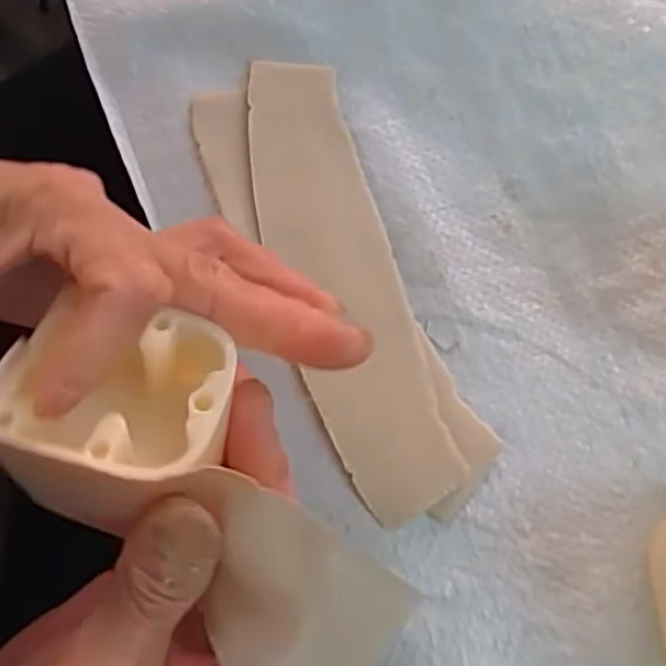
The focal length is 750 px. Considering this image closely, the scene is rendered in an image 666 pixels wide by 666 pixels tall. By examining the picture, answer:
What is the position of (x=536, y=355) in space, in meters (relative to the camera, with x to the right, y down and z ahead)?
(0.076, 0.004, 0.307)

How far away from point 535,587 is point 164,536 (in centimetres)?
16.1

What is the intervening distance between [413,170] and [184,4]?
0.410ft

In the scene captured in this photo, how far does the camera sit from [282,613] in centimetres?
18.7

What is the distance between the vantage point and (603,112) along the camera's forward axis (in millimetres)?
313

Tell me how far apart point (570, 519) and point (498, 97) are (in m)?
0.165

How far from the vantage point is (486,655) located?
0.290 metres

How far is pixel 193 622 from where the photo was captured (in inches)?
8.78

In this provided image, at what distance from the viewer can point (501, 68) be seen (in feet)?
1.019

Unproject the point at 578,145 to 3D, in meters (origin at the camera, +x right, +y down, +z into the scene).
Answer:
(0.099, -0.080, 0.312)

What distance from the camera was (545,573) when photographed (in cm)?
29.6

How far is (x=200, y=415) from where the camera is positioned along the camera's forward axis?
191 mm

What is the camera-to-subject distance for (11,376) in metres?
0.189

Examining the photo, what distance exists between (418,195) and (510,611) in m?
0.154

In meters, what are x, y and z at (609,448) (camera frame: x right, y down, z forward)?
(0.100, 0.038, 0.306)

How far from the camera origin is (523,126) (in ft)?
1.025
